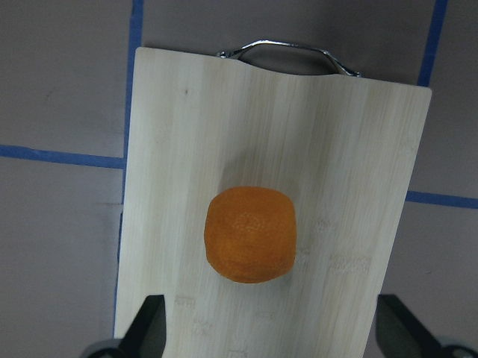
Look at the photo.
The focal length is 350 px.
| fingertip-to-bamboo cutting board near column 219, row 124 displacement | left 0.028 metres, up 0.088 metres and forward 0.103 metres |
